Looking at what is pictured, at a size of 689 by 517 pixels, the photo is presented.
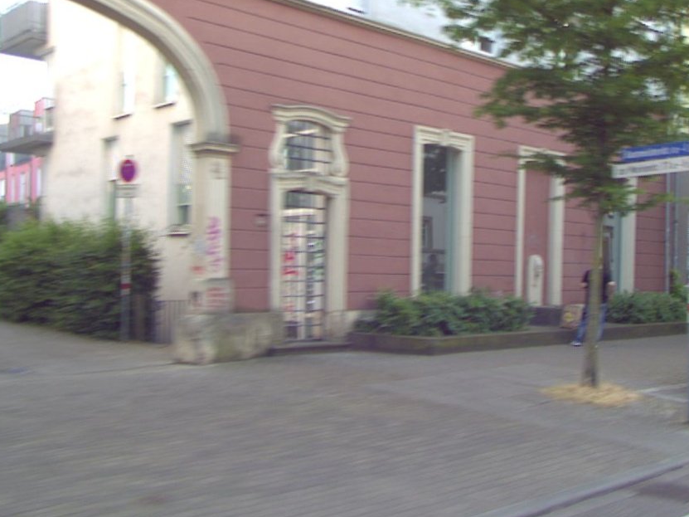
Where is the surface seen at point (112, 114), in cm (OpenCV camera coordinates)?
(-551, -330, 1930)

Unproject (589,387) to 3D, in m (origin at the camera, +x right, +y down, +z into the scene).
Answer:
(2.92, 1.48, 9.98)

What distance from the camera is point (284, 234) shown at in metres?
15.1

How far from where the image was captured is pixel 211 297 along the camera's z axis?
11.8 m

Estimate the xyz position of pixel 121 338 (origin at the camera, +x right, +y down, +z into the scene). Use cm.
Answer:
(-400, 138, 1449)

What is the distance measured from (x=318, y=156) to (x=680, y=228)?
12176 millimetres

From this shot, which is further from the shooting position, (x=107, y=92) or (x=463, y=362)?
(x=107, y=92)

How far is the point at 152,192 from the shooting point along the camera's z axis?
706 inches

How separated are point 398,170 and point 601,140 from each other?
4750 mm

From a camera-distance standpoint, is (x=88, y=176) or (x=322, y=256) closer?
(x=322, y=256)

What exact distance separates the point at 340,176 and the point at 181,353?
3.95m

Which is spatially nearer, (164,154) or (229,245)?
(229,245)

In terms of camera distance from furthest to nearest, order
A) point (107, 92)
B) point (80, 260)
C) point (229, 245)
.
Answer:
1. point (107, 92)
2. point (80, 260)
3. point (229, 245)

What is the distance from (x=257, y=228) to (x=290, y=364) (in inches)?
87.6

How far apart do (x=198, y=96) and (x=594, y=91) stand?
548cm

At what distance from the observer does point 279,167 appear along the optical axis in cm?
1560

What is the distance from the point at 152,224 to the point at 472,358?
27.6 feet

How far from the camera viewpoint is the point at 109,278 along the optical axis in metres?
14.8

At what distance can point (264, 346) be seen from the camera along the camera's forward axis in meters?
12.5

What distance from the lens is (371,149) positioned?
14.2 meters

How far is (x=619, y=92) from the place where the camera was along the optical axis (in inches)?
394

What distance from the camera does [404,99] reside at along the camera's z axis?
14.7m

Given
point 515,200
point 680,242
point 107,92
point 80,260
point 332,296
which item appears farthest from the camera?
point 680,242
